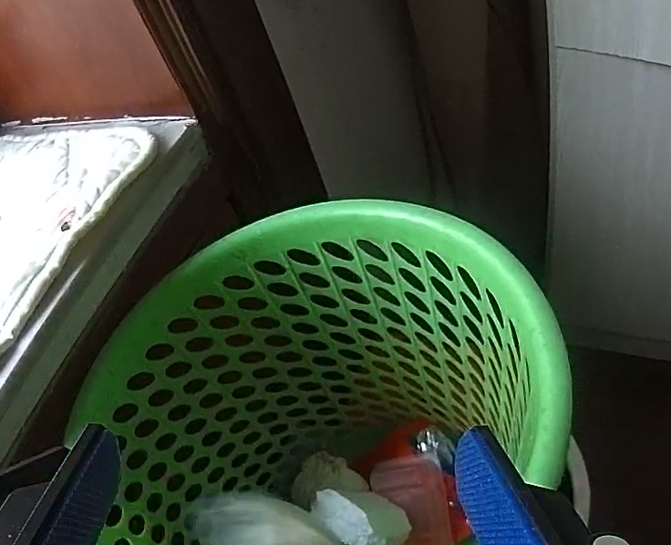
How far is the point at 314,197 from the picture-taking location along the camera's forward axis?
500 mm

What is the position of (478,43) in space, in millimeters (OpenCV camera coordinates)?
(167, -262, 593)

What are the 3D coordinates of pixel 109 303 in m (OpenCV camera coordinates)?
(-0.139, 0.019, 0.328)

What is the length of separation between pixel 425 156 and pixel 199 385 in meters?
0.52

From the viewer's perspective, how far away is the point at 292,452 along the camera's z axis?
1.492ft

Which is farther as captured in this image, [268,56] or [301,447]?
[301,447]

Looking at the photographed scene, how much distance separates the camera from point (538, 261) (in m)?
0.84

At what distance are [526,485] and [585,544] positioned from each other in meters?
0.02

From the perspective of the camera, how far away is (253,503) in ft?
1.18

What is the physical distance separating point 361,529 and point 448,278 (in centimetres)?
18.2

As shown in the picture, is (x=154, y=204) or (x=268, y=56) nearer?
(x=154, y=204)

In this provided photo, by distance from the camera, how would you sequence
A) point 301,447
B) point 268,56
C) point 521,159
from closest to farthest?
point 268,56
point 301,447
point 521,159

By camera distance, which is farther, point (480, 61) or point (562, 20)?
point (480, 61)

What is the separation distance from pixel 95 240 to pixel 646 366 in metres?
0.77

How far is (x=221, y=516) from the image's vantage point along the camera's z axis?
13.60 inches

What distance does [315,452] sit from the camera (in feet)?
1.53

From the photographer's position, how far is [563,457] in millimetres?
199

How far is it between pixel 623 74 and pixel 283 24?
0.30m

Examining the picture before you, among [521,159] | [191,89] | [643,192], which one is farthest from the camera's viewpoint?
[521,159]

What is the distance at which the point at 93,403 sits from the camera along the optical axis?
0.997ft

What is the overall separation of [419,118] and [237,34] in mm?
409

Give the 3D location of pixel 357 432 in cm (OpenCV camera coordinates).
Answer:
(2.1, 13.9, 47.5)

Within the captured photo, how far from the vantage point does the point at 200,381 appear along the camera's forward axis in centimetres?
37.7
